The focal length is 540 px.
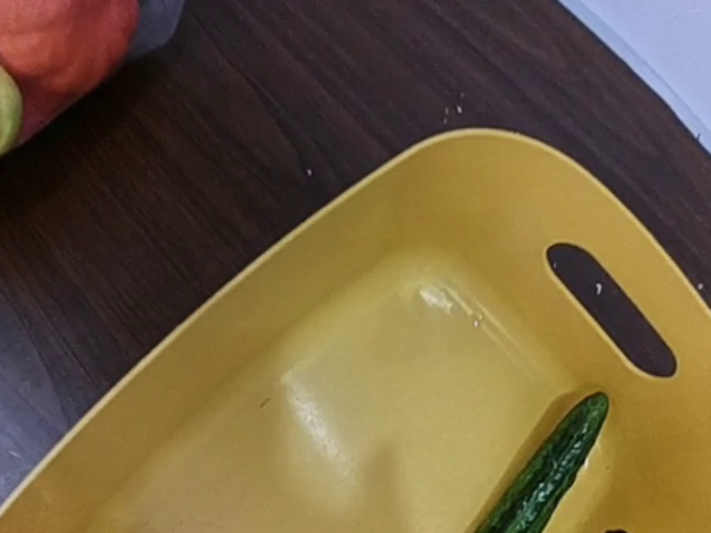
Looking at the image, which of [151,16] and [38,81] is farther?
[151,16]

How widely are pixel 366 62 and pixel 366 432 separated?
0.216m

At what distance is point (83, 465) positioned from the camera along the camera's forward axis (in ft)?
0.529

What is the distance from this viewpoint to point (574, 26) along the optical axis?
34.7cm

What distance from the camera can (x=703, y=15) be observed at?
296 mm

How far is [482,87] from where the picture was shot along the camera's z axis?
0.321 meters

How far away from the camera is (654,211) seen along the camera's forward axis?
31.7 centimetres

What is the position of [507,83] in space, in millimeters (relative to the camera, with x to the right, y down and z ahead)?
(97, -120, 325)

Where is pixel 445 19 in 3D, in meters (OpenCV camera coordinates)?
(0.059, -0.166, 0.331)

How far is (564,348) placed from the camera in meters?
0.259

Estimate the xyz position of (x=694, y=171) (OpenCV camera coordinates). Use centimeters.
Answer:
(24.4, -7.1, 33.1)

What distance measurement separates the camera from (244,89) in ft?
0.988

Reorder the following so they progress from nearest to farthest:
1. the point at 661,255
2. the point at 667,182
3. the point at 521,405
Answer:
the point at 661,255 < the point at 521,405 < the point at 667,182

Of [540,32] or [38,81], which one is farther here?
[540,32]

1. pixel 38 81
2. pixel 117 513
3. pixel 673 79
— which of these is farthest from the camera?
pixel 673 79

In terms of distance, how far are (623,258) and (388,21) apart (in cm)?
22.3

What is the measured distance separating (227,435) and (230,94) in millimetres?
190

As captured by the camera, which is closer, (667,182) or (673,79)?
(667,182)

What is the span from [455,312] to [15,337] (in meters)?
0.242

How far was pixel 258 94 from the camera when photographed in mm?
301

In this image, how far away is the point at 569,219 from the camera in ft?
0.648

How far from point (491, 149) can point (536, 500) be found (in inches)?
6.62

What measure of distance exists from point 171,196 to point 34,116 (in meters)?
0.088
